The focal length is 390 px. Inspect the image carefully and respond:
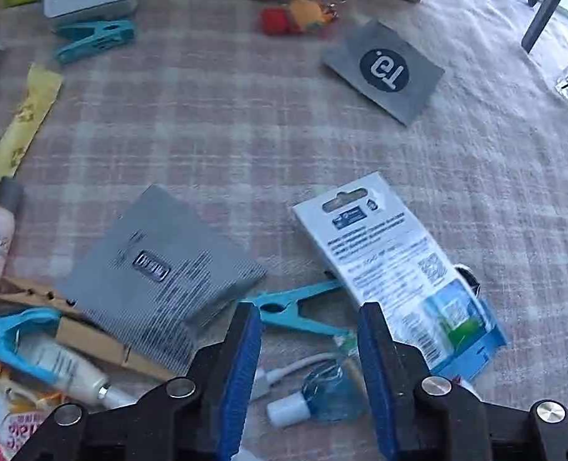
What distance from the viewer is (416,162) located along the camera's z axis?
9.18 inches

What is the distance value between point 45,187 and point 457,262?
24.0cm

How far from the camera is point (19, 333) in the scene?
0.141m

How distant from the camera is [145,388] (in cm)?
15.7

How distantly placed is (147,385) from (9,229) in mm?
102

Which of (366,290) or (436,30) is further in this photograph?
(436,30)

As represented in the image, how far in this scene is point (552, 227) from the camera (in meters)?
0.247

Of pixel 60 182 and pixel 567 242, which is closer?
pixel 60 182

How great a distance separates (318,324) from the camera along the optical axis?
0.594ft

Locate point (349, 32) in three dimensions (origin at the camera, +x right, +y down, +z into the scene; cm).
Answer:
(4.9, -15.1, 26.3)

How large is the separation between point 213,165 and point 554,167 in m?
0.283

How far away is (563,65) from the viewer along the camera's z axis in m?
0.349

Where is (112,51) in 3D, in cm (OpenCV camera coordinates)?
(-11.4, -11.4, 21.3)

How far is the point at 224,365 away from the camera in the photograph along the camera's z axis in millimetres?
88

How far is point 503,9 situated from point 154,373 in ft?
1.643

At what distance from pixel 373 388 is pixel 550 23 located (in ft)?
1.856

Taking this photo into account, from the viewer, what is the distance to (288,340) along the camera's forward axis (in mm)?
181

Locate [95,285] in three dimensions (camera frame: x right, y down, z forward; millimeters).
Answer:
(-86, 26, 160)

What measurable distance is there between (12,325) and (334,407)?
15.1 centimetres

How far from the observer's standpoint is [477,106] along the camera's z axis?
0.884 ft

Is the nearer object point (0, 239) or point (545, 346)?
point (0, 239)

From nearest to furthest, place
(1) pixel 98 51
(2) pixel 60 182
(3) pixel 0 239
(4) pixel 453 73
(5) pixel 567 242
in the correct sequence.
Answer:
(3) pixel 0 239 → (2) pixel 60 182 → (1) pixel 98 51 → (5) pixel 567 242 → (4) pixel 453 73

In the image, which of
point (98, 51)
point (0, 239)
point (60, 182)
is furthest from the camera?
point (98, 51)
